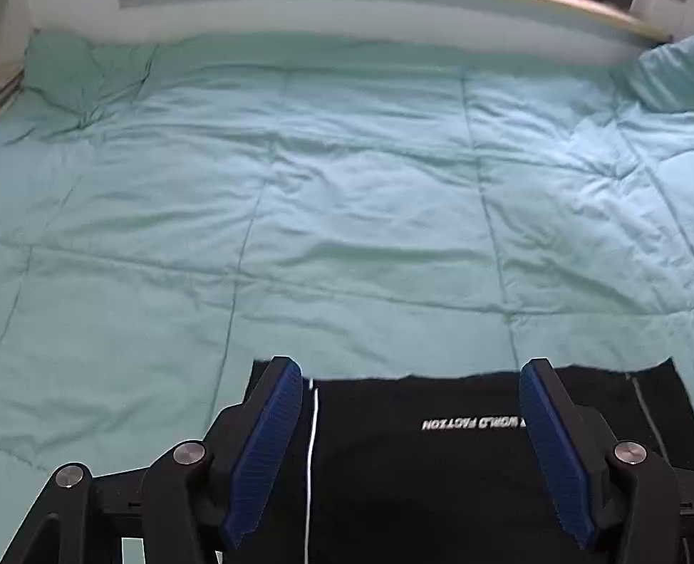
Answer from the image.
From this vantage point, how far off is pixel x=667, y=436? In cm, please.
36.9 centimeters.

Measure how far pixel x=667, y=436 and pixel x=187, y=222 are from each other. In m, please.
0.689 meters.

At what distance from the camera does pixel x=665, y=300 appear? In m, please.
0.532 meters.

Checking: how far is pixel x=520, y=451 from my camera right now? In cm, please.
36.5 centimeters.

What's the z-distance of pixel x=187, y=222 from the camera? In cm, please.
62.3 centimeters.

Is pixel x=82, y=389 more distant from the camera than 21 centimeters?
Yes.

